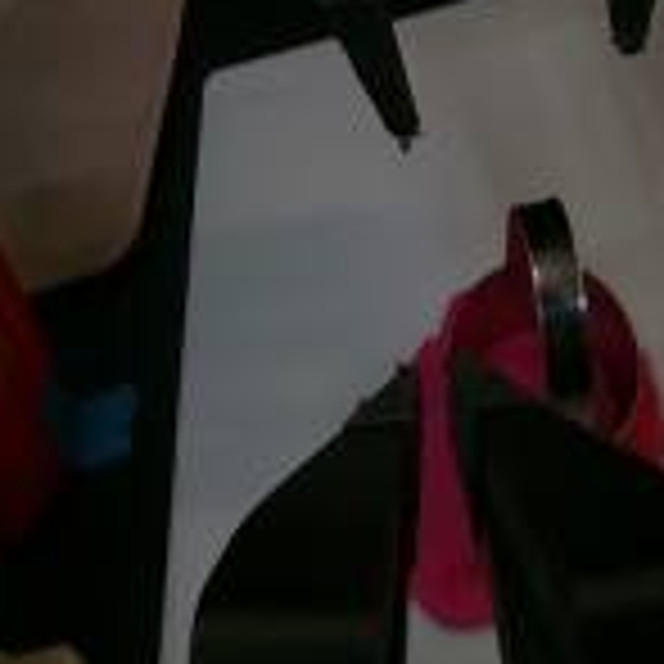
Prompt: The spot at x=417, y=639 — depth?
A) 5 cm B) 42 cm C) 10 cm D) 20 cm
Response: D)

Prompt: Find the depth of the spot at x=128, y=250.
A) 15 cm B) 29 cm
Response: B)

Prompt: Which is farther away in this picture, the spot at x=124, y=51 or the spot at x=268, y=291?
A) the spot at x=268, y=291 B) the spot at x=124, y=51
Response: B)

